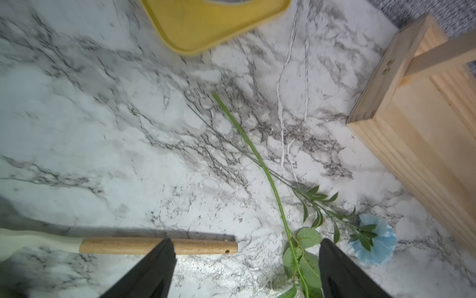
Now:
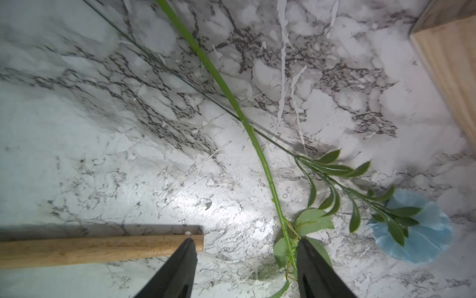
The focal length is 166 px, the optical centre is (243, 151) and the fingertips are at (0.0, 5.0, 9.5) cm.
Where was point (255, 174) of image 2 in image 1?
[269, 200]
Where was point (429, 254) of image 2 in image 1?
[386, 254]
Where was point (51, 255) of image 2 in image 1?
[151, 245]
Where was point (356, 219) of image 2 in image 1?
[336, 234]
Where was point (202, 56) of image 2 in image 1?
[242, 134]
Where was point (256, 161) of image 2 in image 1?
[269, 191]
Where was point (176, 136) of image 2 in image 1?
[226, 174]
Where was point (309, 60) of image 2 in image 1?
[295, 136]
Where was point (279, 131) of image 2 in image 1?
[282, 173]
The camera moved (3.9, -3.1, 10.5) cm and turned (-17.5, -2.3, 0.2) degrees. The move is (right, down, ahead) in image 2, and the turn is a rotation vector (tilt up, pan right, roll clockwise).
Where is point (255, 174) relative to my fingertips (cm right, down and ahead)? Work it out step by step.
Match in image 1: (269, 200)
Lens distortion: small, but non-square pixels can throw off triangulation
Estimated depth ≈ 15.9 cm
Right of the camera ≈ 1.2 cm
Down from the camera ≈ 2.0 cm
Offset = (right, down, depth) - fingertips = (1.2, 2.0, 15.9) - (0.0, 5.0, 9.5) = (1.2, -3.0, 6.4) cm
Between the fingers? no
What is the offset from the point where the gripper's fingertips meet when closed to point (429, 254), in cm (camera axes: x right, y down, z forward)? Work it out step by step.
Match in image 1: (386, 254)
Lens distortion: small
Corrected for the turn = (386, 254) rotated by (17.5, 2.3, -0.2) degrees = (379, 195)
Disparity in y = 195 - 254 = -59 px
Pixels from centre = 195 - 151 = 44 px
Depth = (focal length × move down - pixels from centre × move ahead) / disparity = (166 × (-3.1) - 44 × 10.5) / (-59) = (-514.6 - 462) / (-59) = -976.6 / (-59) = 16.6 cm
Right of the camera ≈ 18.7 cm
Down from the camera ≈ 9.7 cm
Offset = (right, down, depth) - fingertips = (18.7, 9.7, 16.6) - (0.0, 5.0, 9.5) = (18.7, 4.7, 7.1) cm
Between the fingers? no
